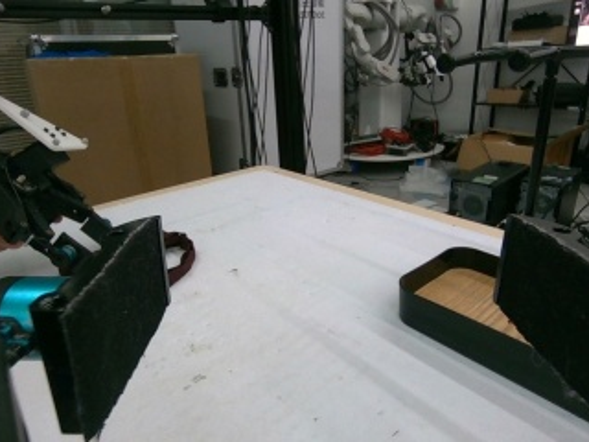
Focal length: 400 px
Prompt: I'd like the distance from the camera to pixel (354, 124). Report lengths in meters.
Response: 3.21 m.

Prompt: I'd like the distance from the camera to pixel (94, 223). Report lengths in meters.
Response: 0.42 m.

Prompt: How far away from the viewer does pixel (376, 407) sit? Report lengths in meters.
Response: 0.24 m.

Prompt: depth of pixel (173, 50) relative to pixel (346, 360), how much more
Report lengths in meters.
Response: 1.83 m.

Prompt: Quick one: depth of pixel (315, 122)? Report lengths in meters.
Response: 2.52 m.

